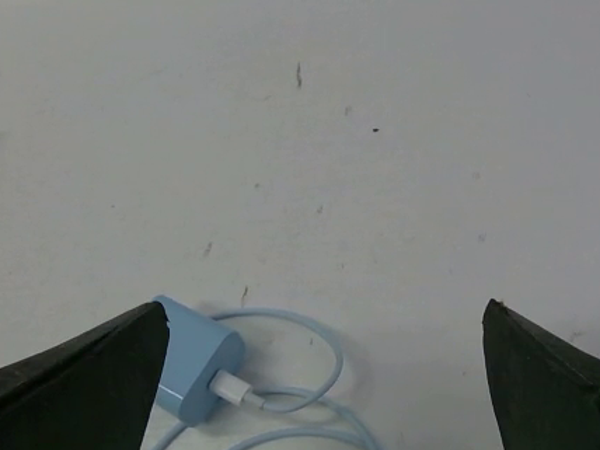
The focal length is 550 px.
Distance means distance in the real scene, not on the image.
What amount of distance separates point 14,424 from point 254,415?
0.535 ft

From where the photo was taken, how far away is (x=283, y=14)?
40.3cm

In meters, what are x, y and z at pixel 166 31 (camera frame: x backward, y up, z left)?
(-0.414, 0.140, 0.097)

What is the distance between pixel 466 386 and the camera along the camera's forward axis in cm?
22.7

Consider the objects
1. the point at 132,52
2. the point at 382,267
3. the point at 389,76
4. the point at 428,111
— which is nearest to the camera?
the point at 382,267

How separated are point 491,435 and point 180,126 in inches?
9.90

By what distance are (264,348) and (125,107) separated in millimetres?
203

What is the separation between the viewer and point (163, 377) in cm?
22.4

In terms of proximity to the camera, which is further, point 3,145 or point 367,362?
point 3,145

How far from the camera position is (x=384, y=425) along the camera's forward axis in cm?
22.4

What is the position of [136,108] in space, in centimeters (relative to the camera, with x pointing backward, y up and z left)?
(-36.9, 7.5, 10.5)

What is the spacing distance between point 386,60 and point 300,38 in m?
0.066

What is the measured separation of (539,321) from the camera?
238 millimetres

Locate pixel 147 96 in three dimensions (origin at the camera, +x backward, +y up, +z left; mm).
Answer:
(-375, 85, 100)

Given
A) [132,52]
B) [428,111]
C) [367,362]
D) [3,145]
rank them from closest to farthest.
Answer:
[367,362]
[428,111]
[3,145]
[132,52]

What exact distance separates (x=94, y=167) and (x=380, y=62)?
0.190 m

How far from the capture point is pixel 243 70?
374 millimetres

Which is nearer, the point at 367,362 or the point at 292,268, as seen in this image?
the point at 367,362

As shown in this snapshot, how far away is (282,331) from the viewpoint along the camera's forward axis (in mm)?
258

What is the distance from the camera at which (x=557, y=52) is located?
1.100 ft

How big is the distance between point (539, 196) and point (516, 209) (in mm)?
15

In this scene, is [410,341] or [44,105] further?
[44,105]

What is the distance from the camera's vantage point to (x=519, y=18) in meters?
0.359
